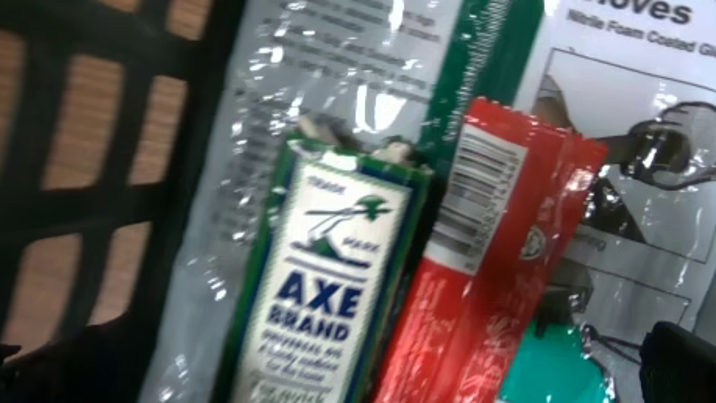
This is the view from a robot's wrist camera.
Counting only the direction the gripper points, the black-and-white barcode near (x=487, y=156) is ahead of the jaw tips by 0.036 m.
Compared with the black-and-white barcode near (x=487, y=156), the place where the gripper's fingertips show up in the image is lower.
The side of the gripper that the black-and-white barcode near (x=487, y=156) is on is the right.
